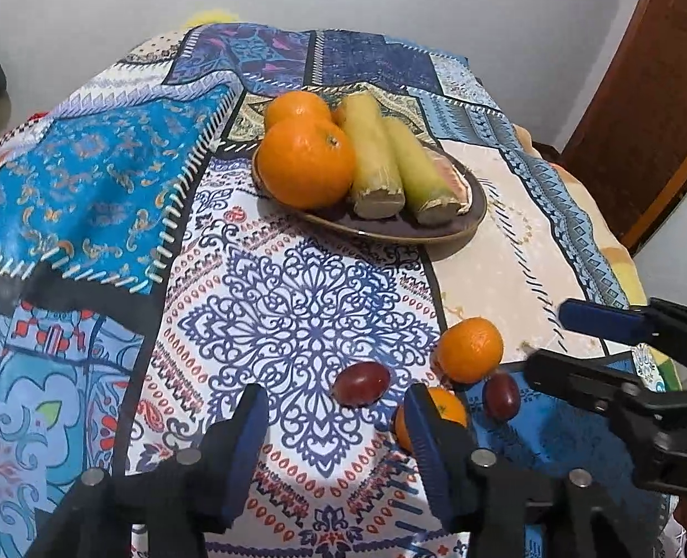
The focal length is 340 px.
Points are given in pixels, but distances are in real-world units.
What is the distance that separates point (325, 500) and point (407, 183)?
0.662 feet

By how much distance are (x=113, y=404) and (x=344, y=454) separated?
10.7cm

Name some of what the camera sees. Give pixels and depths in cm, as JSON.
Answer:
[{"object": "patchwork cloth", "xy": [77, 209], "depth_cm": 17.7}]

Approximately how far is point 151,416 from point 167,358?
3.5 cm

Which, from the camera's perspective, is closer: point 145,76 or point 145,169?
point 145,169

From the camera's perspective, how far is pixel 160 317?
169 millimetres

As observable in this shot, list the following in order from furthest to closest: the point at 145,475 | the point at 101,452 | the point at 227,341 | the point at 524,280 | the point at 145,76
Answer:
the point at 145,76, the point at 524,280, the point at 227,341, the point at 101,452, the point at 145,475

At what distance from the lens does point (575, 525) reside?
1.73 inches

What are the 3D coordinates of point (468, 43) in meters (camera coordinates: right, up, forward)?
(0.571, 1.090, 1.211)

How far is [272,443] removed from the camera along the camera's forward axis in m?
0.139

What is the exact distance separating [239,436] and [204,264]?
0.126 metres

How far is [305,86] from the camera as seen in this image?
1.336 ft

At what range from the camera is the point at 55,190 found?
0.594ft

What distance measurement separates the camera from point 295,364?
0.547 ft

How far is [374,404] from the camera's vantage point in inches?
6.36

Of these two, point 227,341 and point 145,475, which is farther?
point 227,341

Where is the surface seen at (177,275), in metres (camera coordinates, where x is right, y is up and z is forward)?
(-0.096, 0.003, 0.180)

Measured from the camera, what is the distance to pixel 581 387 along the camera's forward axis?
0.331 feet
